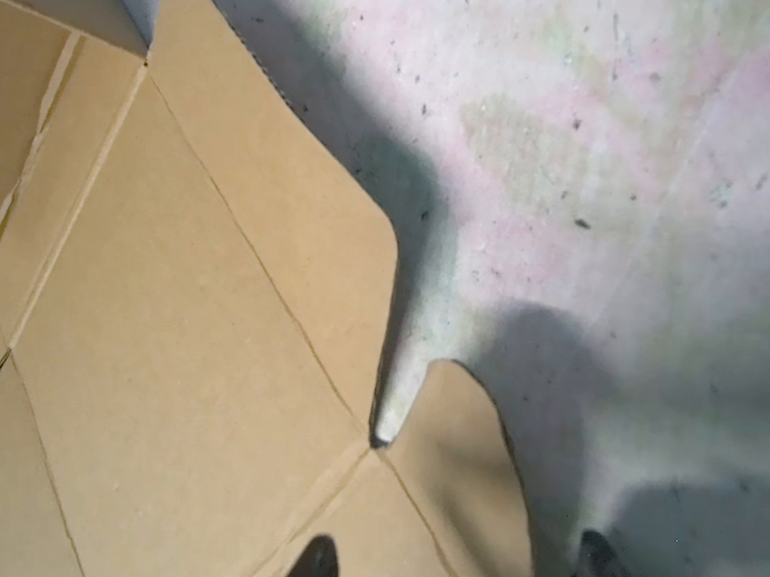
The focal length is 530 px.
Operator: Please report the distance between the lens and the box at (187, 338).
Robot: roughly 16.4 cm
Operator: Left/right offset of the box at (187, 338) with respect to the end effector?
Robot: 7.9 cm left
